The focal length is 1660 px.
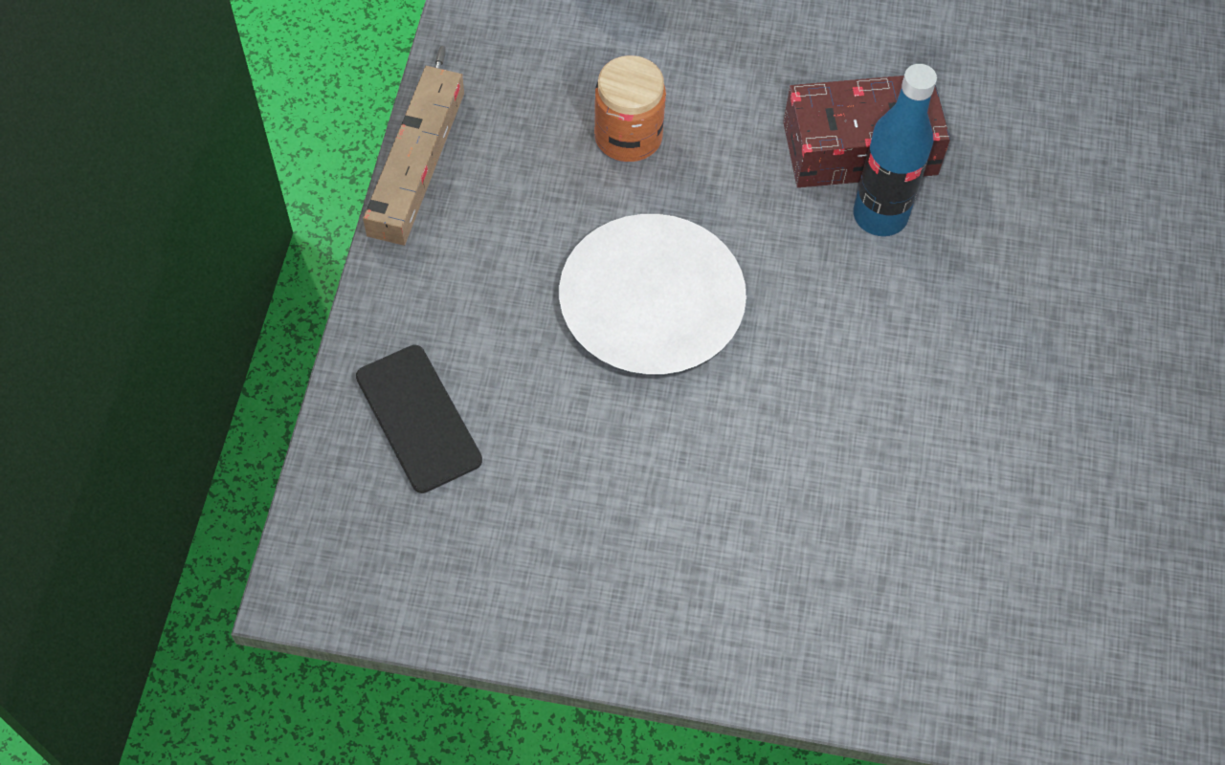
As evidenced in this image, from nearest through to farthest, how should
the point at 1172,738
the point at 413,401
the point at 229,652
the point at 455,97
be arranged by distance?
1. the point at 1172,738
2. the point at 413,401
3. the point at 455,97
4. the point at 229,652

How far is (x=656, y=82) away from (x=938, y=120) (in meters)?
0.301

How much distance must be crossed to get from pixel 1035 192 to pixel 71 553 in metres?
1.224

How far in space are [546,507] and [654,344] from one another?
20.8cm

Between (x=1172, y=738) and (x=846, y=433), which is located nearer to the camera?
(x=1172, y=738)

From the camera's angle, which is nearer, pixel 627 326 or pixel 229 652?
pixel 627 326

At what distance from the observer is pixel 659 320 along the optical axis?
5.585 feet

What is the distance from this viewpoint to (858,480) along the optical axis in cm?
162.7

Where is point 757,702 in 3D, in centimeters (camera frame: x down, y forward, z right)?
(29.3, 152.0, 13.3)

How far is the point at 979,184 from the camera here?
5.889 ft

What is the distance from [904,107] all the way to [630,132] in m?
0.302

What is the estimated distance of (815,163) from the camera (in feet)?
5.745

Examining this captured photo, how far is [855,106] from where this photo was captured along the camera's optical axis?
1.758m

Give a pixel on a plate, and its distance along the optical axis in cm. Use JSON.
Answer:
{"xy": [652, 294], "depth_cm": 171.7}

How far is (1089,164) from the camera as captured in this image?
1.810 metres

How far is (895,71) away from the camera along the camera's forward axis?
73.42 inches

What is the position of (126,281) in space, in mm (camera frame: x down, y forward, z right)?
(-126, 2078, -607)

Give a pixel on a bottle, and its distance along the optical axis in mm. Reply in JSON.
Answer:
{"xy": [897, 157], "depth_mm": 1638}

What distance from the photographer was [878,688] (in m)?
1.528
